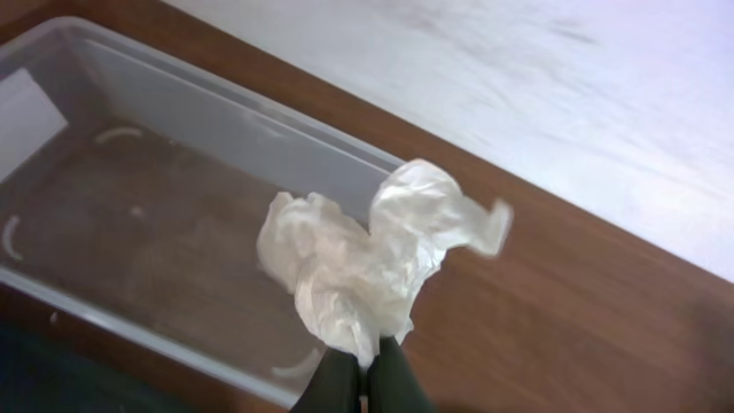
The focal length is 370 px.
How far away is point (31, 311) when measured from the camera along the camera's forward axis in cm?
27.7

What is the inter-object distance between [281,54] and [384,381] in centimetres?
46.4

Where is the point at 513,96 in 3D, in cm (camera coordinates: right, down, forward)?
(14.8, -11.3, 37.8)

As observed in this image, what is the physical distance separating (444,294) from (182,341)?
229 mm

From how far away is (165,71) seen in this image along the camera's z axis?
0.331 m

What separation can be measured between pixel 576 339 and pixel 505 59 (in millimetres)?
281

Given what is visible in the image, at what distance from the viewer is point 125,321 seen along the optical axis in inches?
11.35

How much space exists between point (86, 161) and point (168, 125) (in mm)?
78

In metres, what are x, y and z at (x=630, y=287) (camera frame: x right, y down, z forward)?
(0.290, 0.088, 0.408)

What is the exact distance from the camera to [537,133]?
1.314 feet

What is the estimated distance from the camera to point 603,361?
358 mm

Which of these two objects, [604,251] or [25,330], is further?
[604,251]

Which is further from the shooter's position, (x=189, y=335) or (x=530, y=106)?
(x=530, y=106)

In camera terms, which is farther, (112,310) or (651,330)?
(651,330)

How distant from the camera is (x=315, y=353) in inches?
12.06

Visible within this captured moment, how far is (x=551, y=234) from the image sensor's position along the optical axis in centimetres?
42.0

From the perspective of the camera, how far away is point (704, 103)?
313 millimetres

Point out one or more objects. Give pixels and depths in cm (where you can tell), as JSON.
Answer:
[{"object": "table", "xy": [574, 310], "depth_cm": 37.9}, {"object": "white scrap", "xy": [367, 266]}, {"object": "clear box", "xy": [219, 119]}]
